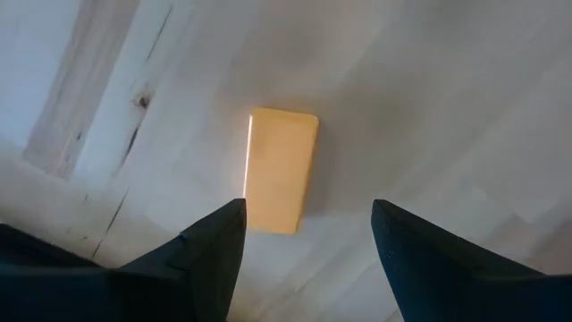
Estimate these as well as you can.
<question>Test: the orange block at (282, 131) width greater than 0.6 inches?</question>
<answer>Yep</answer>
